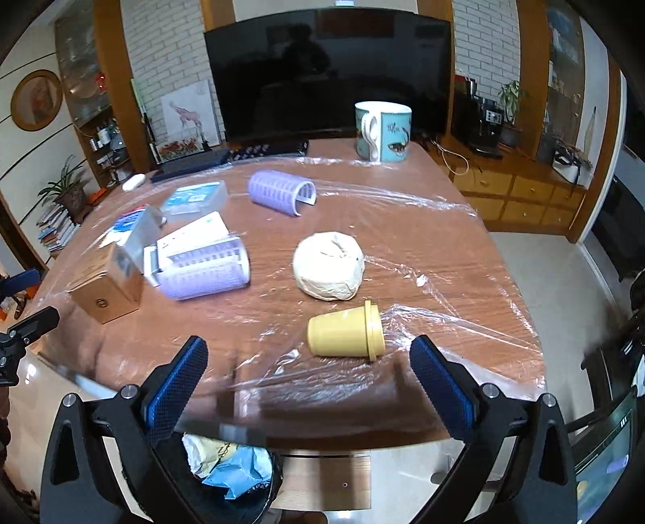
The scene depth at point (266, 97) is one thousand forty-two millimetres.
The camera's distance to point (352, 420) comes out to one hundred twenty-four millimetres.
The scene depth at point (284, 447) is one hundred nineteen millimetres.
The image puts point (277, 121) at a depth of one thousand one hundred forty-four millimetres.
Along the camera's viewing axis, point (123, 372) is one hundred fifty-three millimetres out.
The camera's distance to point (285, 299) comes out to one hundred eighty-nine millimetres.
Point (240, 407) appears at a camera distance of one hundred thirty-six millimetres.
